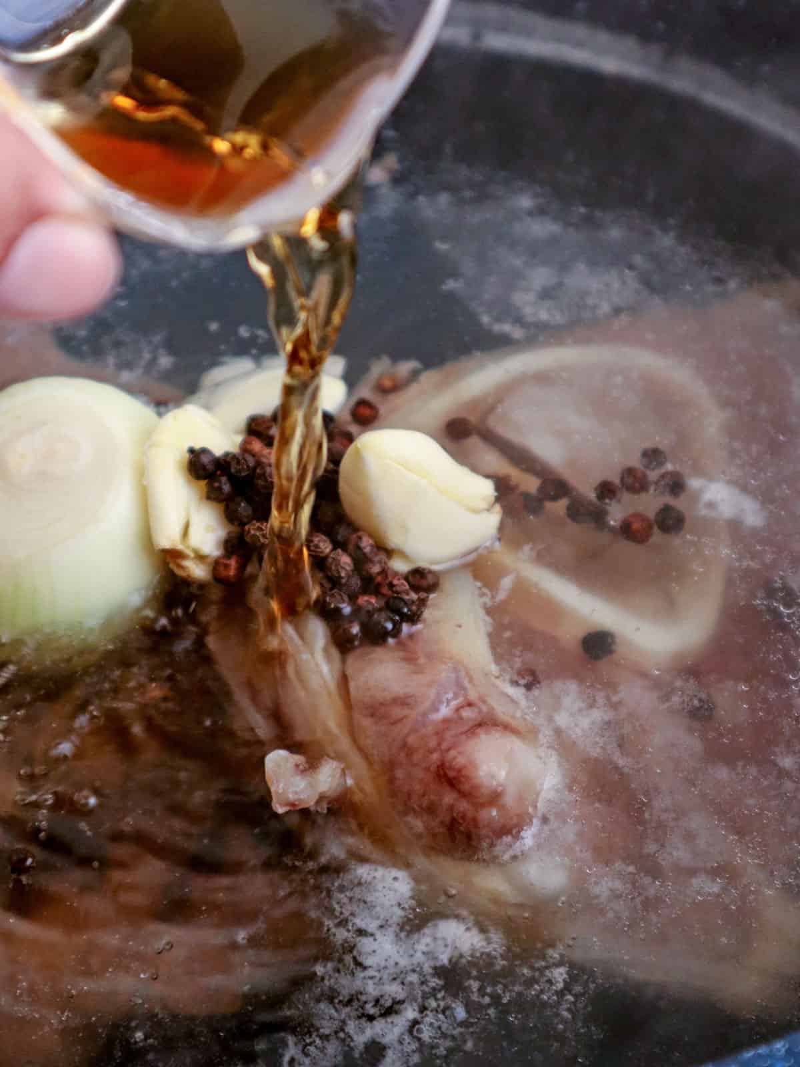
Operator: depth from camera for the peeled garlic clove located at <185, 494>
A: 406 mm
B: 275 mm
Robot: B
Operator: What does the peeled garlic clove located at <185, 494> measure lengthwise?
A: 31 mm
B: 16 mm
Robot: A
